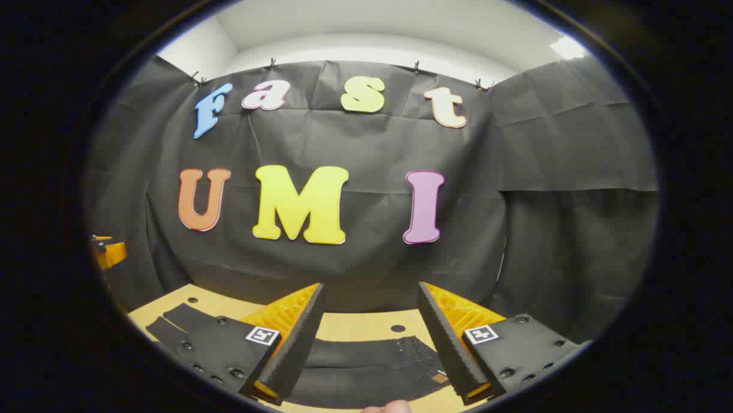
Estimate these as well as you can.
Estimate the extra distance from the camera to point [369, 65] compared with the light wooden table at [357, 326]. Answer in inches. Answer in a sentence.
My estimate is 7.9 in.

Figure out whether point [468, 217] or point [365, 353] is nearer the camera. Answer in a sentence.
It looks like point [365, 353] is nearer.

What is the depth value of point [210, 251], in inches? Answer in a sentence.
I'd estimate 22.6 in.

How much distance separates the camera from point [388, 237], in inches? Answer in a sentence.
The camera is 26.4 in from point [388, 237].

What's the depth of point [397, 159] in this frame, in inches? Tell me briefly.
Depth: 27.9 in.

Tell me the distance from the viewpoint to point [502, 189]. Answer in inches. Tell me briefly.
Maybe 28.9 in.

